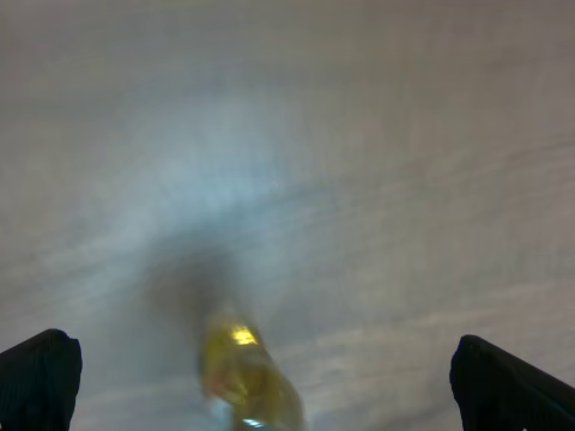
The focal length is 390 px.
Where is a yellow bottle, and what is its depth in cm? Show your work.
Pixel: (253, 400)
Opposite edges: (209, 405), (274, 364)
Span in the image = √((274 − 209)² + (405 − 364)²) = 77 px
Real span ≈ 5.5 cm
Distance from the camera = focal length × real span / span in the image = 390 × 5.5 / 77 = 27.9 cm
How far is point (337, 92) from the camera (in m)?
0.32
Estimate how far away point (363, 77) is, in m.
0.32
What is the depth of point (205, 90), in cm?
30.1
